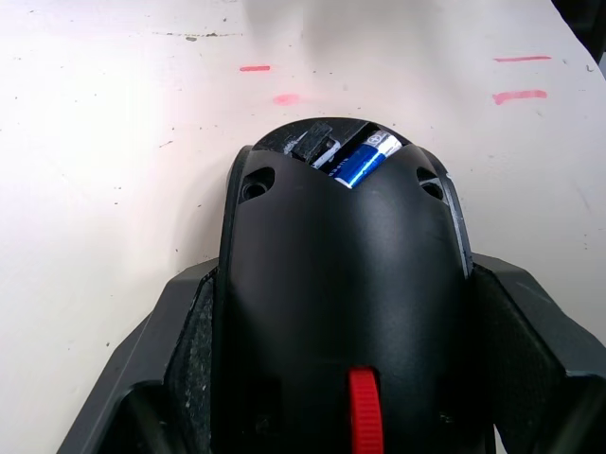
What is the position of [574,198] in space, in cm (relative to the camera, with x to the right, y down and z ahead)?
(8.9, -0.9, 12.1)

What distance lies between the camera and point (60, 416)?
0.289ft

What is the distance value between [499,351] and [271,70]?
0.124 m

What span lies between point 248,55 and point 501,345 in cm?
13.4

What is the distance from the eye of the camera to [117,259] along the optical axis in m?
0.107

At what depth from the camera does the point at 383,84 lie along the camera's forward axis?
14.3 centimetres

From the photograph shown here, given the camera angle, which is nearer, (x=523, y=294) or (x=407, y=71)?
(x=523, y=294)

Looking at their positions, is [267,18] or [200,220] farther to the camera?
[267,18]

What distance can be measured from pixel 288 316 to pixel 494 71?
0.136 metres

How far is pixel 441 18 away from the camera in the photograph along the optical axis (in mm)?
163

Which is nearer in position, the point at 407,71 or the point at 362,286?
the point at 362,286

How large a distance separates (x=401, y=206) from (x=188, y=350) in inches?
2.13

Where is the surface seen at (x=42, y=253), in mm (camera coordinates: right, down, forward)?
(-77, 9, 108)

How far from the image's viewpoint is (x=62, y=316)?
10.0 centimetres

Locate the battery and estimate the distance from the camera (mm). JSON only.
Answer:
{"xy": [364, 159], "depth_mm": 96}

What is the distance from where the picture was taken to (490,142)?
0.132 meters

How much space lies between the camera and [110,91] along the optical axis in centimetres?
13.8

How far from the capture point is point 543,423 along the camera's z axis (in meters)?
0.058
